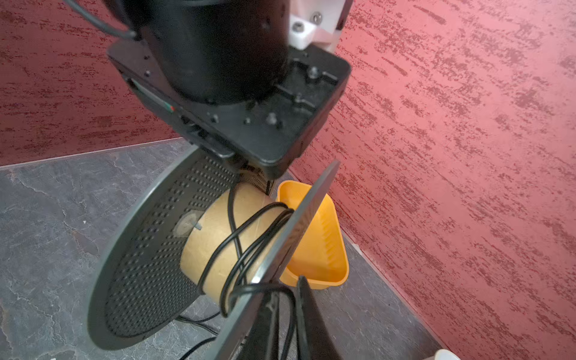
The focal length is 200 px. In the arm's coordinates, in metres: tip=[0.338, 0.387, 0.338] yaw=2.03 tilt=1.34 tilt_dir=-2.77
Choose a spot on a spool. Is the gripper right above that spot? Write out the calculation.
Spool: at (211, 231)
Spot straight below the gripper: below the picture
Offset right in the picture ≈ -0.040 m
Offset up in the picture ≈ 0.046 m
Picture right, in the arm's axes = (cos(yaw), sin(yaw)) = (cos(2.03), sin(2.03)) = (-0.443, 0.896)
Picture up, in the arm's axes = (-sin(yaw), cos(yaw)) = (-0.896, -0.443)
Move = offset right × picture right + offset up × picture up = -0.040 × (-0.443, 0.896) + 0.046 × (-0.896, -0.443) = (-0.023, -0.056) m
Goal = tip + move = (0.338, 0.387) + (-0.023, -0.056) = (0.315, 0.331) m
Length of the move = √((-0.023)² + (-0.056)²) = 0.061 m
Lined up (within 0.02 m)? 0.061 ≥ 0.02, so no
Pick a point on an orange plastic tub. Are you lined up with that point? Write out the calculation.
Orange plastic tub: at (319, 261)
Spot straight below the gripper: below the picture
Offset right in the picture ≈ 0.215 m
Offset up in the picture ≈ 0.204 m
Picture right, in the arm's axes = (cos(yaw), sin(yaw)) = (cos(2.03), sin(2.03)) = (-0.443, 0.896)
Picture up, in the arm's axes = (-sin(yaw), cos(yaw)) = (-0.896, -0.443)
Move = offset right × picture right + offset up × picture up = 0.215 × (-0.443, 0.896) + 0.204 × (-0.896, -0.443) = (-0.278, 0.102) m
Goal = tip + move = (0.338, 0.387) + (-0.278, 0.102) = (0.060, 0.489) m
Length of the move = √((-0.278)² + 0.102²) = 0.296 m
Lined up (within 0.02 m)? 0.296 ≥ 0.02, so no
